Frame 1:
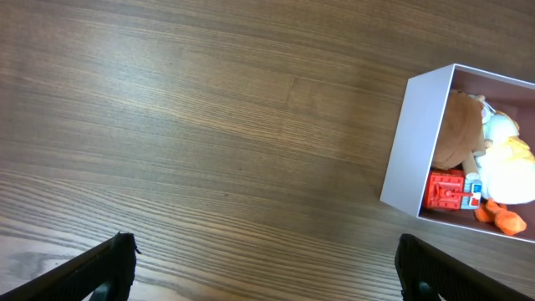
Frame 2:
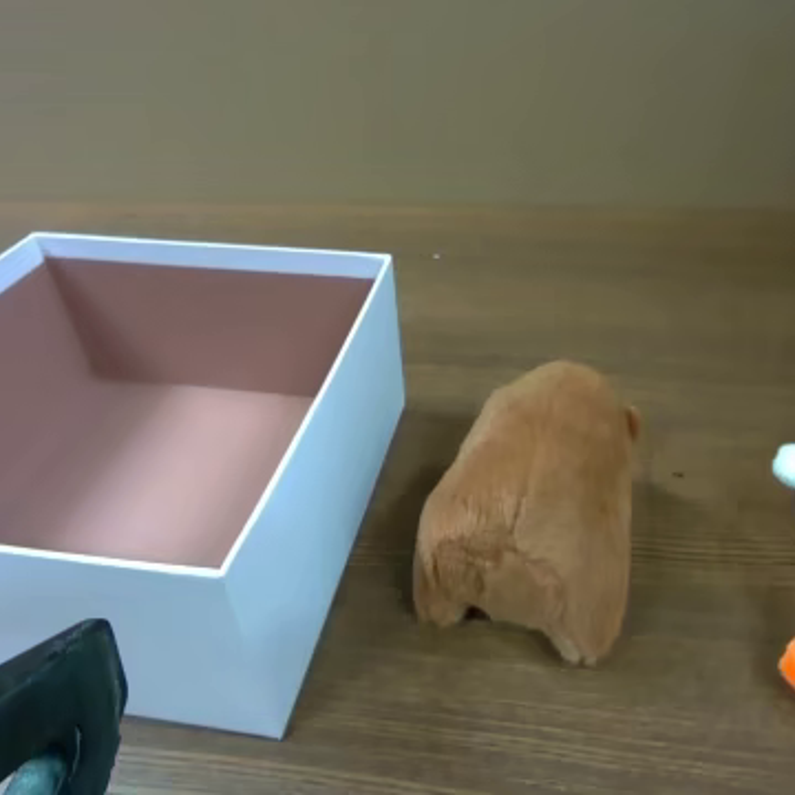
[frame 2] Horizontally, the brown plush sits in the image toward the right.
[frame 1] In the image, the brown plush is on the right.
